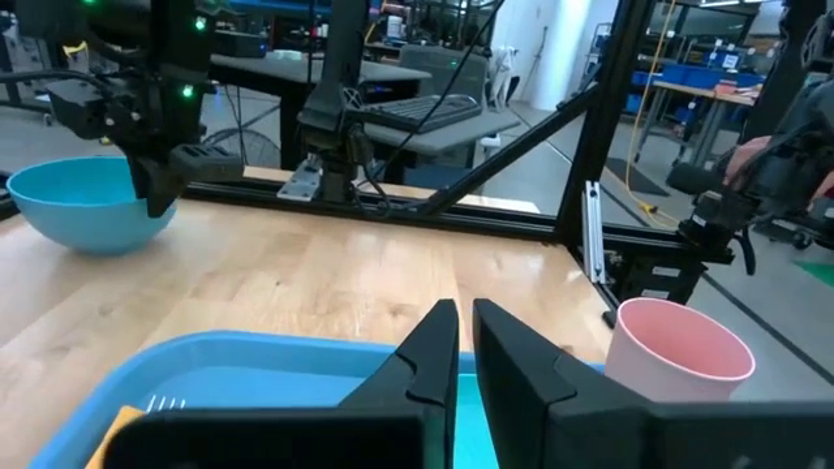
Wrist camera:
Straight-line range from the fingertips to the blue bowl seen at (82, 206): 437 mm.
